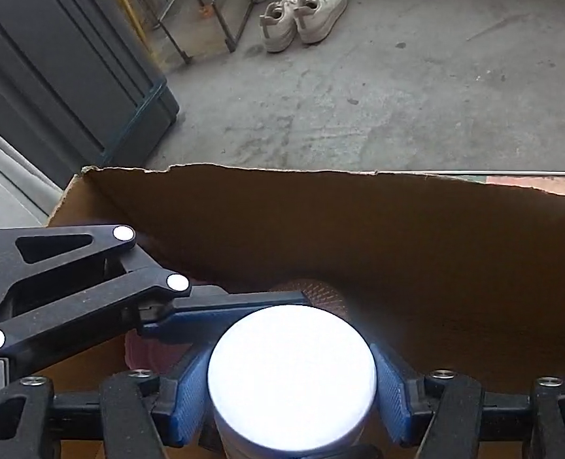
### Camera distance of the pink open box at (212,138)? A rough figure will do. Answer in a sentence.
I can't see the pink open box here.

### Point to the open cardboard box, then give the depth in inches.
(492,260), 7 inches

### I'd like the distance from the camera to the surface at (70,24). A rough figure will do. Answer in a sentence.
The surface at (70,24) sits about 37 inches away.

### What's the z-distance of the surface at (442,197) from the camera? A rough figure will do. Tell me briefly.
Close to 6 inches.

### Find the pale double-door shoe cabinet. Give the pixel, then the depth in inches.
This image doesn't seem to have a pale double-door shoe cabinet in it.

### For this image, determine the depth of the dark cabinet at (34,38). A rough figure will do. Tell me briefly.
Close to 35 inches.

